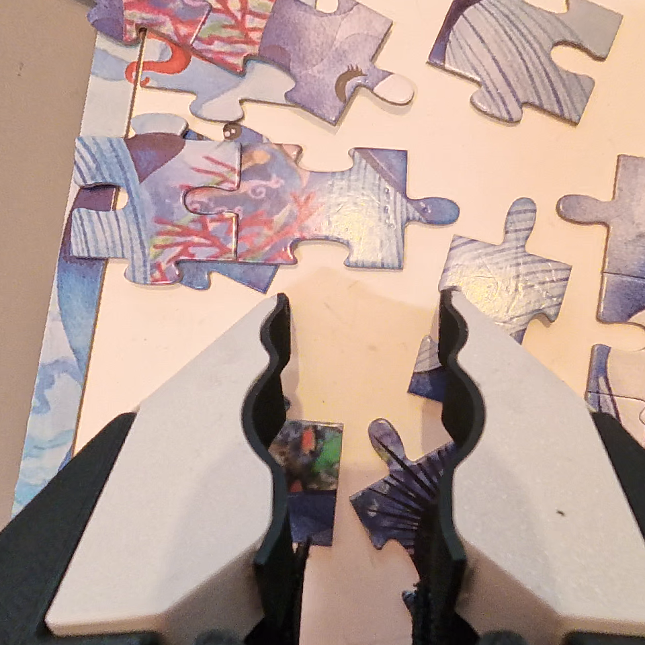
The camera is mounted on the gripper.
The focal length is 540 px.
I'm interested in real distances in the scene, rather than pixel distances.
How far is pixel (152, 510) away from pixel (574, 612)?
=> About 5.6 cm.
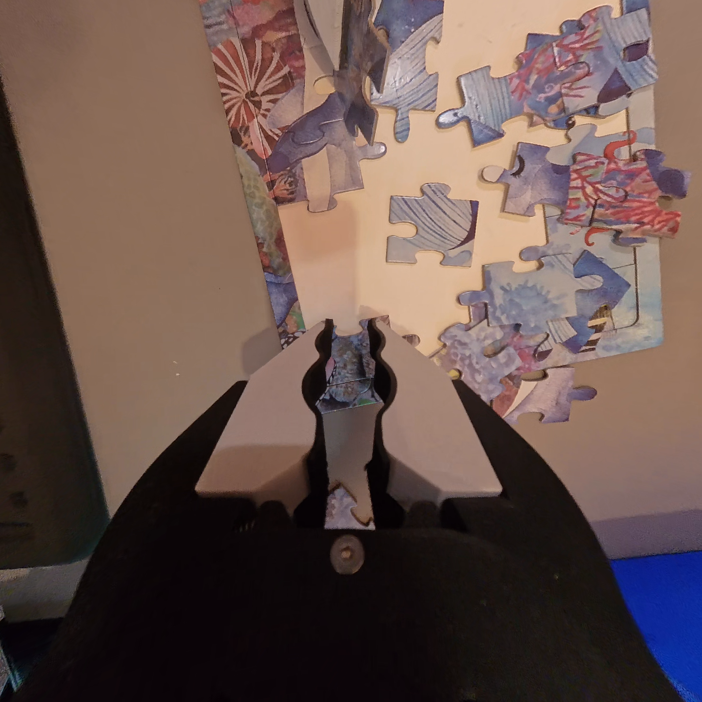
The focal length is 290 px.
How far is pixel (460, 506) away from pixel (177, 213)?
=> About 18.5 cm.
